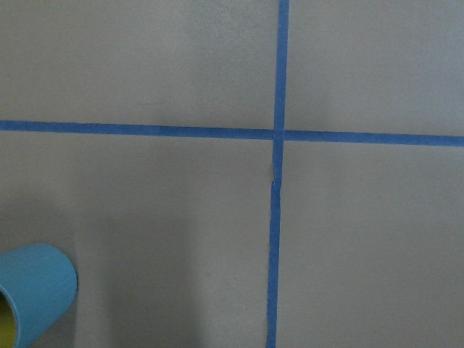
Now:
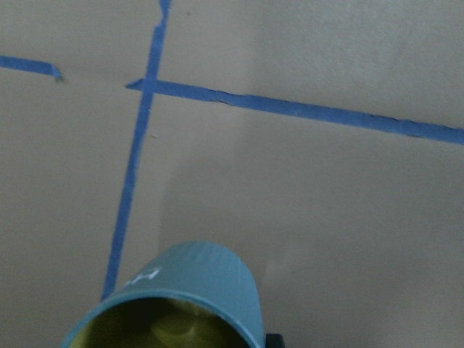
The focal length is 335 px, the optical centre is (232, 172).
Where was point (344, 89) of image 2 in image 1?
[13, 105]
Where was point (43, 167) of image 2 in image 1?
out of view
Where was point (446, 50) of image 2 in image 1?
[75, 71]
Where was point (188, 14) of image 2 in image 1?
out of view
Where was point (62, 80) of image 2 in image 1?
out of view
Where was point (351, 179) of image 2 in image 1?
[27, 167]
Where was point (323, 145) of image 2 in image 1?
[5, 146]
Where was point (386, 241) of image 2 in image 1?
[57, 205]
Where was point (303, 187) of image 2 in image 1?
out of view
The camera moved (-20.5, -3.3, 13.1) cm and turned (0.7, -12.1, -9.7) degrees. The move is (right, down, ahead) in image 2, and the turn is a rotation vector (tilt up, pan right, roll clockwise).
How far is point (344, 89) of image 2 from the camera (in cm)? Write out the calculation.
Same point in image 1: (13, 105)
Lens distortion: small
Without the rotation = (13, 105) rotated by (-0.7, 12.1, 9.7) degrees = (115, 89)
Parallax in x = 115 - 344 = -229 px
Pixels from centre = 115 - 232 = -117 px
Depth = (focal length * move right - pixels from centre * move ahead) / parallax = (335 * (-20.5) - (-117) * 13.1) / (-229) = (-6867.5 - (-1532.7)) / (-229) = -5334.8 / (-229) = 23.3 cm
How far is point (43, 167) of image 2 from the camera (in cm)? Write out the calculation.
Same point in image 1: out of view, so can't triangulate
Depth ≈ 27.6 cm
